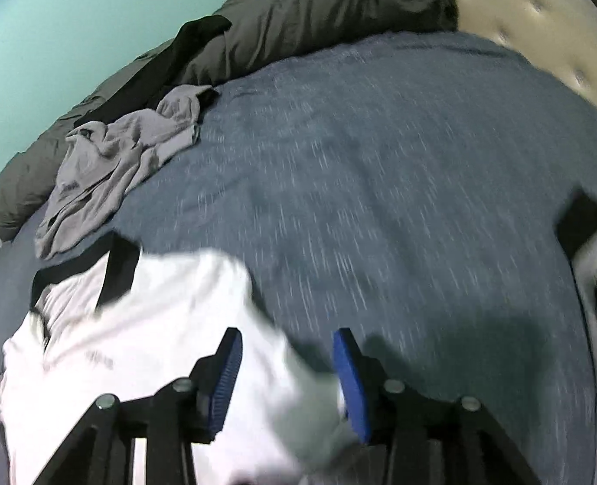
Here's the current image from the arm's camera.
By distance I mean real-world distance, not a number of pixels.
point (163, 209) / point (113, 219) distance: 12.0 cm
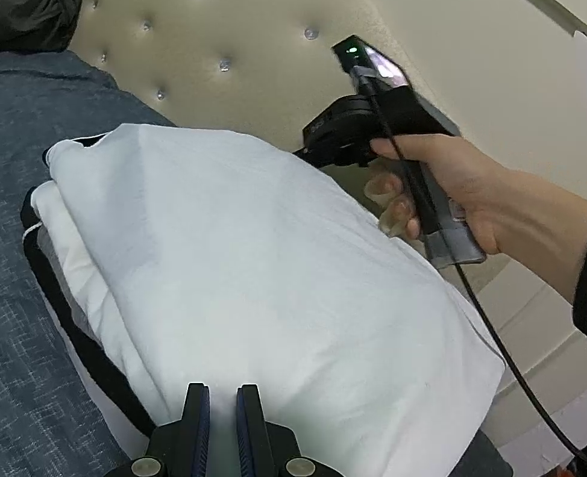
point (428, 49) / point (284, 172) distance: 24.9 cm
